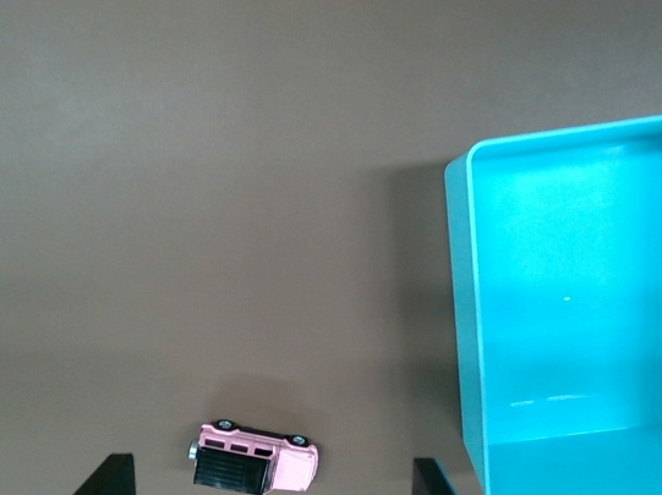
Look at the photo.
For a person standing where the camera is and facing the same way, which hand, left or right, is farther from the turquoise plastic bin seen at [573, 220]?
left
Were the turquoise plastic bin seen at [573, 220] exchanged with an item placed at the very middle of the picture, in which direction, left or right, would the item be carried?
right
